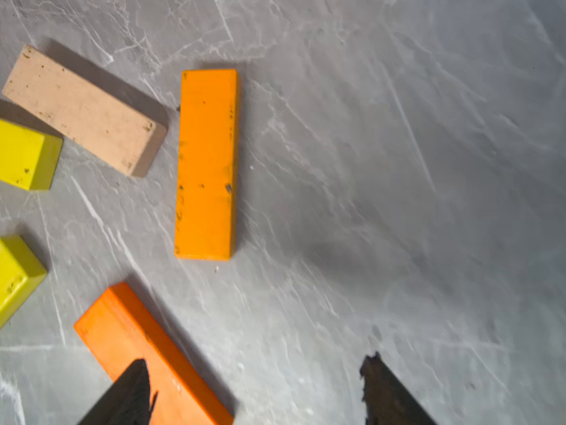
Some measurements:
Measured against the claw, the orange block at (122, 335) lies left.
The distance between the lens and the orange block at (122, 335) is 16.3 cm.
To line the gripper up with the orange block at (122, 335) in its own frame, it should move 7.0 cm to the left and 4.4 cm down.
